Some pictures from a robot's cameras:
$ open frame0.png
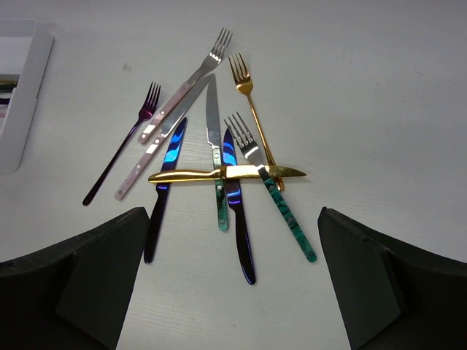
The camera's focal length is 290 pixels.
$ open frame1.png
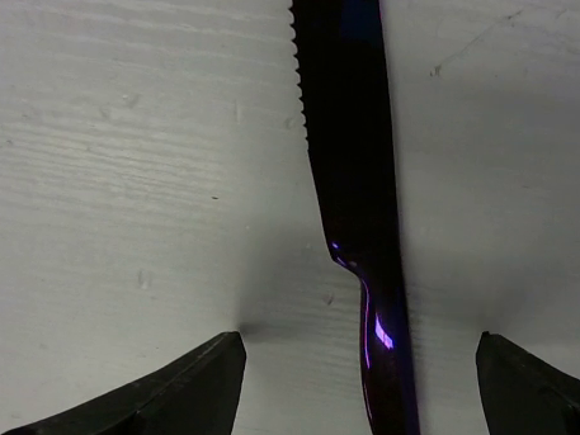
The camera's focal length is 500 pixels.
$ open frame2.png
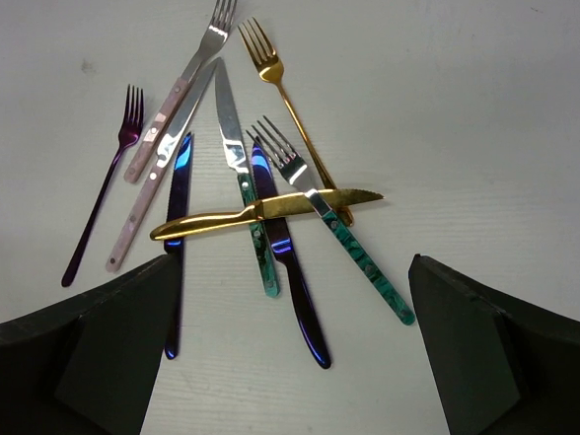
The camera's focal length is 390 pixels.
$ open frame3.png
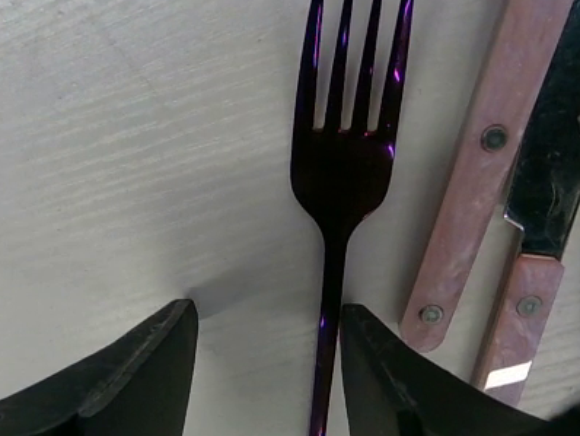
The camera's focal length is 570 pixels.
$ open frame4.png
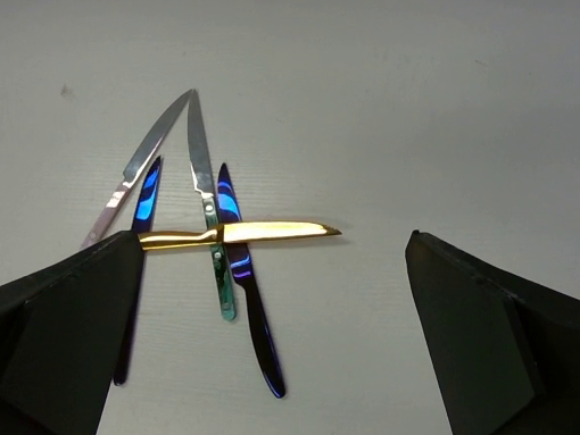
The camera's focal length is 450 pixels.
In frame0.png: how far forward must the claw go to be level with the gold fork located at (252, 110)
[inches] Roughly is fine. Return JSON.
{"answer_in": 10}
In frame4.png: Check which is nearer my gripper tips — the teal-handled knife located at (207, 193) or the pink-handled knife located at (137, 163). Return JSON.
{"answer": "teal-handled knife"}
